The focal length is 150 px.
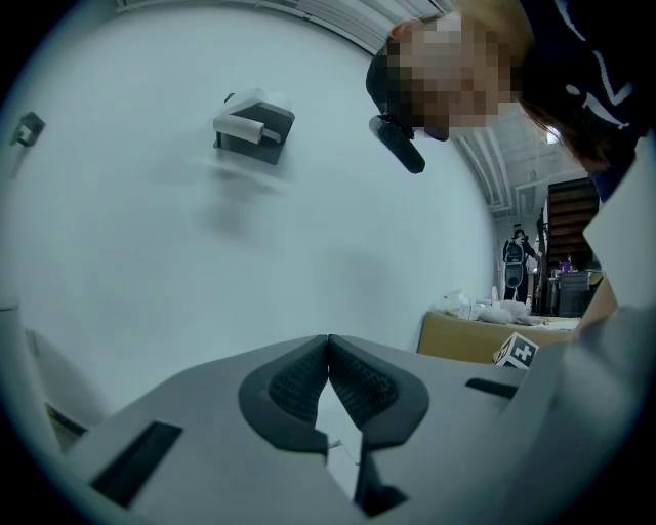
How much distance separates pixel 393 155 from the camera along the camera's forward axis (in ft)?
1.888

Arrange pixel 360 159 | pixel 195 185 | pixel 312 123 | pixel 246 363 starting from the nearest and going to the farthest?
pixel 246 363 → pixel 195 185 → pixel 312 123 → pixel 360 159

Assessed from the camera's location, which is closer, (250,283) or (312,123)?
(250,283)

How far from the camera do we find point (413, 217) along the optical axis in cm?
60.5

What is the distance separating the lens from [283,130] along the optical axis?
313 millimetres

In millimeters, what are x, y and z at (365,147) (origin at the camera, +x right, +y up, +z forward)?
(136, 430, 504)

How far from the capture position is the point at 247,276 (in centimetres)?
33.0

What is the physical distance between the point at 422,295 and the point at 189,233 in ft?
2.747

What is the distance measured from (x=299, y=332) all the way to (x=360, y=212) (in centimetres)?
39.5

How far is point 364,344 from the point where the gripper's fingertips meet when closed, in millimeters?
24

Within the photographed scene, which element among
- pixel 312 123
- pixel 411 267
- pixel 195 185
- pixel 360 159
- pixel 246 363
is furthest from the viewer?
pixel 411 267

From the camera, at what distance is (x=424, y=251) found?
63.5 cm

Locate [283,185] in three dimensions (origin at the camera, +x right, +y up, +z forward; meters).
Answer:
(-0.120, 0.196, 0.371)

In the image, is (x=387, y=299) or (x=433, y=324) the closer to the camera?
(x=387, y=299)

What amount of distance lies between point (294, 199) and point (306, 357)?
1.247 feet

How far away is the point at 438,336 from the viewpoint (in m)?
0.555

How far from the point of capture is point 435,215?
701 mm

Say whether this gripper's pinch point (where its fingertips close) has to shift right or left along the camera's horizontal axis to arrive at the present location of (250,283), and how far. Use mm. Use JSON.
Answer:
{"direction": "left", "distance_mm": 190}

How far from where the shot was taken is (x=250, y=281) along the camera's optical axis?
1.089ft

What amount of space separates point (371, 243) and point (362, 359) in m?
0.448

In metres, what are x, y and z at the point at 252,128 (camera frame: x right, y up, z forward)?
(-0.159, 0.273, 0.244)

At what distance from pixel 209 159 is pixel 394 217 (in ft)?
1.989

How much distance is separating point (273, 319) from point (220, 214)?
0.905 feet

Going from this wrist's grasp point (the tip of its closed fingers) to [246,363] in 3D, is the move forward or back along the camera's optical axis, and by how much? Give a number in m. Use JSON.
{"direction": "back", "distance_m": 0.046}

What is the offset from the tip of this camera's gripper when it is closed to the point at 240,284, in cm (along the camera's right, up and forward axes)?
(-21.1, -0.2, 21.1)

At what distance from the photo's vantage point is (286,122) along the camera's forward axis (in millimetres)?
294

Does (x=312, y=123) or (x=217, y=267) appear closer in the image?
(x=217, y=267)
